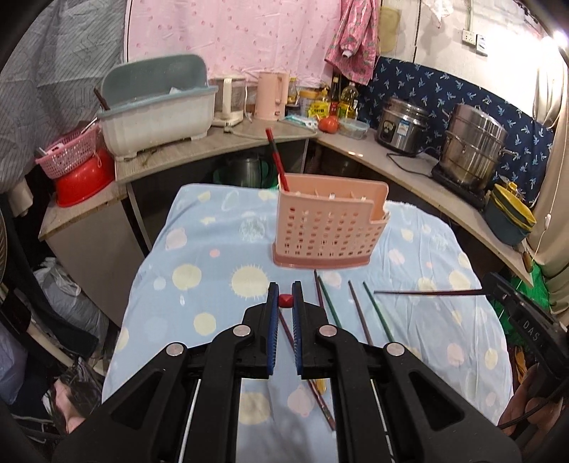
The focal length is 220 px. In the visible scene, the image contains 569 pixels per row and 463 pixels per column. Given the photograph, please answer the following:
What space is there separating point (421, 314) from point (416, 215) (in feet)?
1.009

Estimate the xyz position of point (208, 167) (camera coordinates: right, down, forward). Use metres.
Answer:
(-0.373, -0.308, 0.990)

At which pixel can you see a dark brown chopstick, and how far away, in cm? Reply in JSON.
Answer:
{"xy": [427, 293], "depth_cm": 35.0}

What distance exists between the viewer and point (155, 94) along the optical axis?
24.19 inches

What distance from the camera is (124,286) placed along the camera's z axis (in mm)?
688

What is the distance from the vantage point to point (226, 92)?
71.2 cm

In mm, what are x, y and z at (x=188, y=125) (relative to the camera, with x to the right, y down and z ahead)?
(-318, -349, 613)

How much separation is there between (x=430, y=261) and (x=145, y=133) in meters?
0.849

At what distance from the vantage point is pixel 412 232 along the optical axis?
1.549 feet

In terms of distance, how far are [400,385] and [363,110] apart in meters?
1.599

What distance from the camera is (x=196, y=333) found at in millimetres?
268

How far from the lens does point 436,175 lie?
0.728m

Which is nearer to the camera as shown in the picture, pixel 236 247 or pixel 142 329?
pixel 142 329

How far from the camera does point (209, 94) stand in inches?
22.97

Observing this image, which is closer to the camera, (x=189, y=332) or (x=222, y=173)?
(x=189, y=332)

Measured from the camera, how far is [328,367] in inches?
2.46

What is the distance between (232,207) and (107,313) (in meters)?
0.809

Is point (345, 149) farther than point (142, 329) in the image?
Yes
